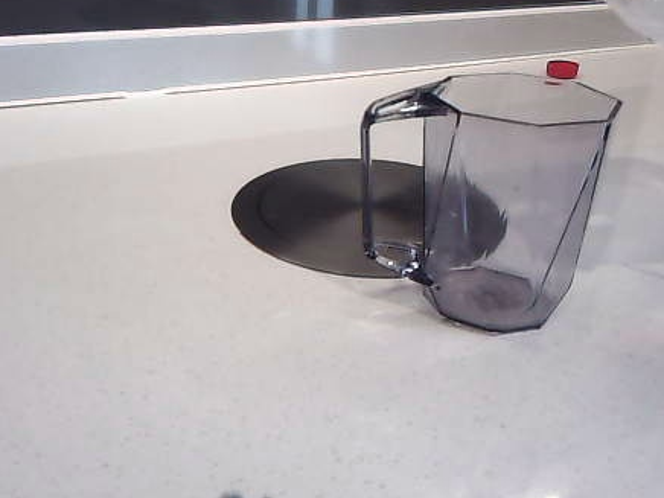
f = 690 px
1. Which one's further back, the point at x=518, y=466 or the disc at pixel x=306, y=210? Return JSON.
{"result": "disc at pixel x=306, y=210"}
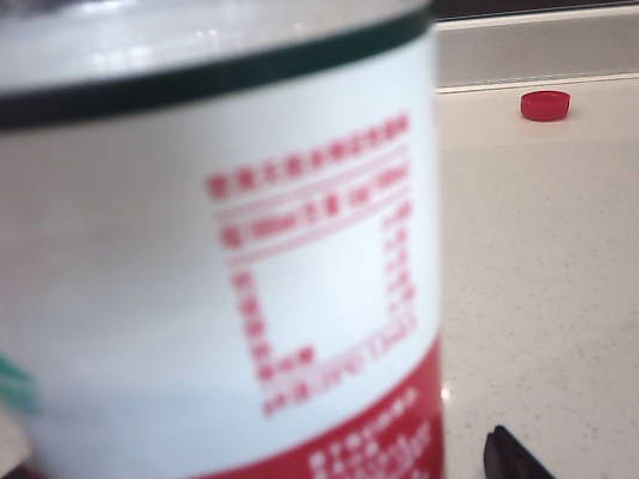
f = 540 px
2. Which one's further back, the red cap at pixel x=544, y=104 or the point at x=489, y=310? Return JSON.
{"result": "red cap at pixel x=544, y=104"}
